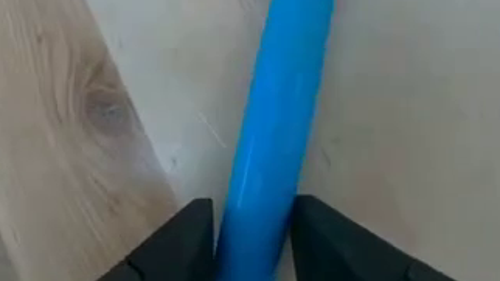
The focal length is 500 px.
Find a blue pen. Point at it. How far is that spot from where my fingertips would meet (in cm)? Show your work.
Where the fingertips would meet: pixel (256, 222), depth ≈ 11.0 cm
Blue pen: pixel (270, 154), depth ≈ 10.1 cm
Ahead = object depth - fingertip depth = 10.1 - 11.0 = -0.9 cm
Right of the fingertips ≈ 0.2 cm
Down from the fingertips ≈ -1.5 cm
Straight-line distance = sqrt(ahead^2 + right^2 + down^2) = sqrt((-0.9)^2 + 0.2^2 + (-1.5)^2) = 1.8 cm
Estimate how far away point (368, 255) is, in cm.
7.5
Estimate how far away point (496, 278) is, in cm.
10.7
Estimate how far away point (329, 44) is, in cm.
11.2
